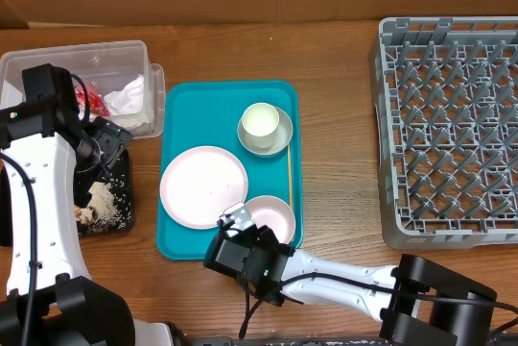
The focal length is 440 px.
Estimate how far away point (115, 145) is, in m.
0.682
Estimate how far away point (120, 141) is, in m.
0.686
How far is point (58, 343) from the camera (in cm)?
43.4
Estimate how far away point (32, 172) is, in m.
0.460
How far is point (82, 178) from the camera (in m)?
0.666
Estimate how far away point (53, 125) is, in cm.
48.6
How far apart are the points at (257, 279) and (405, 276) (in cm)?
26.6
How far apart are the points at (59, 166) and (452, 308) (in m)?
0.451
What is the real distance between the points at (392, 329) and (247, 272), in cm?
27.2
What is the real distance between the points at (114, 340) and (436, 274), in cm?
33.4
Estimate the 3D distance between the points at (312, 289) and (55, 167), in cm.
32.8
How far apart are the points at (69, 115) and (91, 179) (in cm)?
16.4
